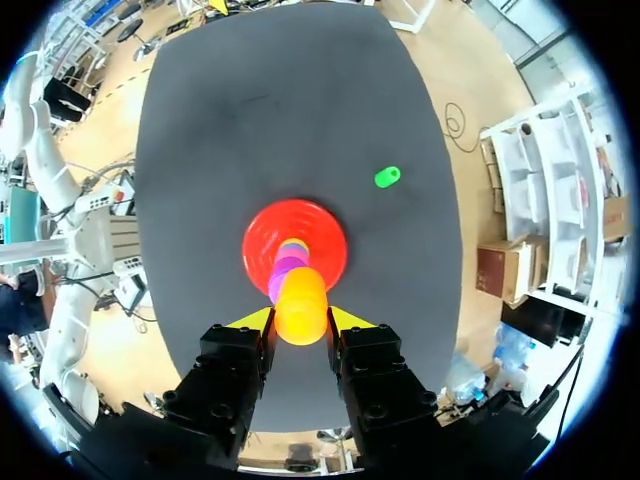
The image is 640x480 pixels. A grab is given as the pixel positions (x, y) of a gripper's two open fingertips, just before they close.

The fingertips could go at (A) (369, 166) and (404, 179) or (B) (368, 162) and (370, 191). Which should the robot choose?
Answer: A

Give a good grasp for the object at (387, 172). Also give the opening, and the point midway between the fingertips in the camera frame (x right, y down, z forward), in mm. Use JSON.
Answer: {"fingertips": [[379, 166], [392, 190]], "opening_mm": 46, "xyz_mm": [130, -93, 330]}

